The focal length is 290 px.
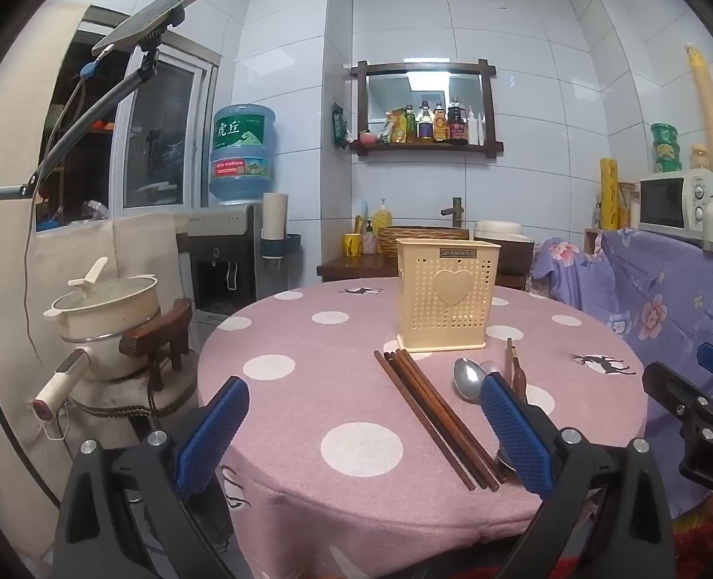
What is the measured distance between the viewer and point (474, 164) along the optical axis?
1.268 metres

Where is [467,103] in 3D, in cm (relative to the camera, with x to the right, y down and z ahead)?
(56.6, -97.5, 119.5)

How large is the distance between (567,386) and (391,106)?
1512 mm

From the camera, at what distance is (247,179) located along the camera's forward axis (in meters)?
0.969

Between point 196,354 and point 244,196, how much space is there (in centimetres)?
64.0

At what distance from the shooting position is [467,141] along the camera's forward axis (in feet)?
3.823

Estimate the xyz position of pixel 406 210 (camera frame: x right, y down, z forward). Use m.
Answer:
(0.255, -0.401, 1.421)

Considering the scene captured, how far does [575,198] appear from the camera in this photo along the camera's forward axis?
1.139m

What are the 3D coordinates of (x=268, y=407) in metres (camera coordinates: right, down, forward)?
(-0.093, 0.123, 0.276)

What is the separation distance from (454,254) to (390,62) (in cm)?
149.9

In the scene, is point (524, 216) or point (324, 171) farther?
point (524, 216)

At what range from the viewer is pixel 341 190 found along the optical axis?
1338mm

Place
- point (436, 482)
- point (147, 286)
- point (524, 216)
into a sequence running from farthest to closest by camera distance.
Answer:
1. point (524, 216)
2. point (147, 286)
3. point (436, 482)

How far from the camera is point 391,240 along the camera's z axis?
1087 millimetres

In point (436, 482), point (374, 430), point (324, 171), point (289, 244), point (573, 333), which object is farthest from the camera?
point (324, 171)

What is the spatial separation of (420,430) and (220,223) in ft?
3.140

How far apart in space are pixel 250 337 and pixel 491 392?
1.400 feet

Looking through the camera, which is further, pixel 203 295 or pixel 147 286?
pixel 203 295

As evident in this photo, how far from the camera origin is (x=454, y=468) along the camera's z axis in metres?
0.189

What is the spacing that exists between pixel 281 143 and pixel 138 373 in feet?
3.398

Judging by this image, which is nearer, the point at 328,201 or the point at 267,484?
the point at 267,484

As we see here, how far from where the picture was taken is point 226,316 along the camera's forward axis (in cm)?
103.3

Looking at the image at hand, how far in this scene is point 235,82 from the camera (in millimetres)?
1086
